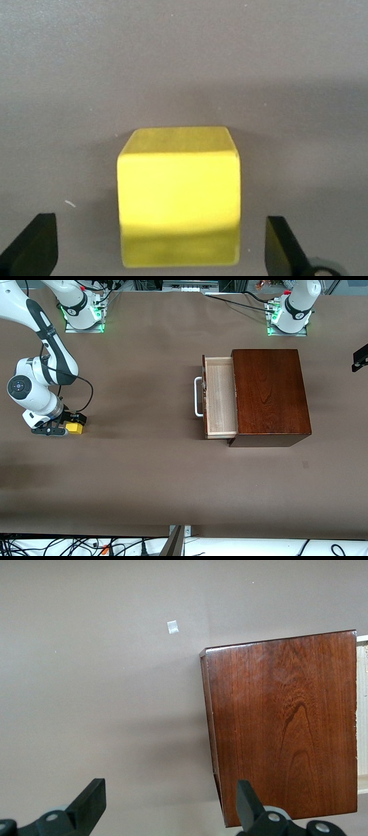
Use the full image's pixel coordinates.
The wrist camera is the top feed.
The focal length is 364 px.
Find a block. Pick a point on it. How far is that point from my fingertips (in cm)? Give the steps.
Where the fingertips would meet: at (164, 225), depth ≈ 16.4 cm
Block: at (179, 195), depth ≈ 14.3 cm
Ahead = object depth - fingertip depth = 14.3 - 16.4 = -2.1 cm
Right of the fingertips ≈ 0.7 cm
Down from the fingertips ≈ -2.0 cm
Total distance = √(ahead² + right² + down²) = √((-2.1)² + 0.7² + (-2.0)²) = 3.0 cm
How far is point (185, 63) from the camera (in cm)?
18.7
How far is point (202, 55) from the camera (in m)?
0.19
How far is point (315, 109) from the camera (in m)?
0.19
